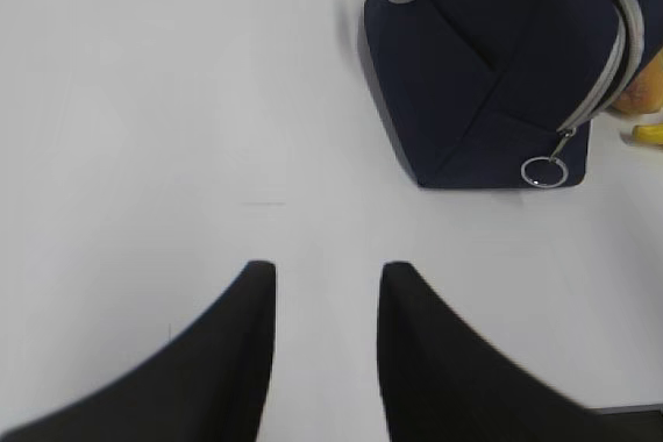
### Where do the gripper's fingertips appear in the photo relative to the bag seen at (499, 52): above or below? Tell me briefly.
The gripper's fingertips appear below the bag seen at (499, 52) in the photo.

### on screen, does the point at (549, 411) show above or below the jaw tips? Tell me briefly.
The point at (549, 411) appears below the jaw tips in the photo.

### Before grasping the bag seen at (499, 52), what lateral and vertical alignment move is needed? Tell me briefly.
Approximately 100 mm to the right and 26 mm up.

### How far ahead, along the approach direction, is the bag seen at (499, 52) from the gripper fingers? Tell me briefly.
Around 246 mm to go.

